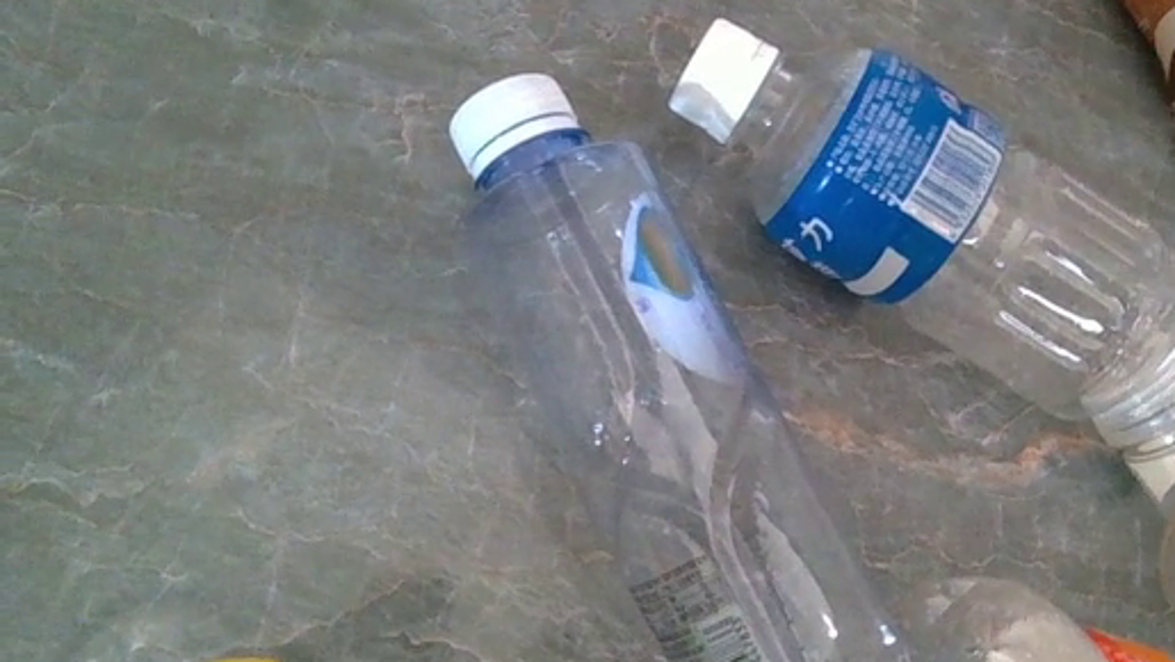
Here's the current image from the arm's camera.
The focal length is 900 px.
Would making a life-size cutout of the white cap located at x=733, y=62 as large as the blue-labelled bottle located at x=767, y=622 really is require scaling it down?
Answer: no
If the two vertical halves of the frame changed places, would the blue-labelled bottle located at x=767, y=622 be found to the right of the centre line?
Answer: no
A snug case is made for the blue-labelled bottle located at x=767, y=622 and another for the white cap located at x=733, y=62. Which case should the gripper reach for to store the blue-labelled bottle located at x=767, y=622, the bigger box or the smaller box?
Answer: the bigger box
